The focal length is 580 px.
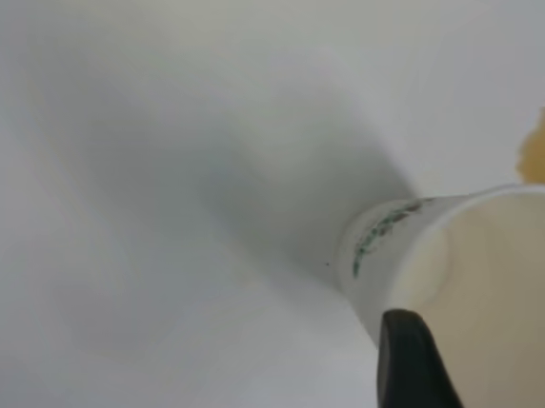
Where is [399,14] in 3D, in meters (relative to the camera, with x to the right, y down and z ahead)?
(0.068, -0.101, 0.317)

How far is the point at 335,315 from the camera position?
0.343 metres

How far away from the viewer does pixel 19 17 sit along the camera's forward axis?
0.290 m

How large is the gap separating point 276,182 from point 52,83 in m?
0.126

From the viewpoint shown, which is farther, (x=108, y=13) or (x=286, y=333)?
(x=286, y=333)

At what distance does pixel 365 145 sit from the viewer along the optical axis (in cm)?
32.7

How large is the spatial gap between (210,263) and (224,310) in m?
0.029

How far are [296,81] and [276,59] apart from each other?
0.016 metres

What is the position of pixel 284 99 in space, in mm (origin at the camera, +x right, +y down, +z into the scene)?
(6, -57, 317)

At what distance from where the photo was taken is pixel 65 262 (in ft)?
1.039

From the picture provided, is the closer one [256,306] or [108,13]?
[108,13]

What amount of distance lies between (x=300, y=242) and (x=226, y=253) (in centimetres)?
4.3

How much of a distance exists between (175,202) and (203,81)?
67mm

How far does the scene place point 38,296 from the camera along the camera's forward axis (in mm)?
317

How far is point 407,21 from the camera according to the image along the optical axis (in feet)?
1.042

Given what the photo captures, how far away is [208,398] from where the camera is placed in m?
0.336

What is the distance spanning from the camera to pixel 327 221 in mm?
333

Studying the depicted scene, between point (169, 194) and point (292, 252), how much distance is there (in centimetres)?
7.7

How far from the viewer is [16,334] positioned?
0.317 metres

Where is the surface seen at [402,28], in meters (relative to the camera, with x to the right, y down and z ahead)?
(0.070, -0.095, 0.318)
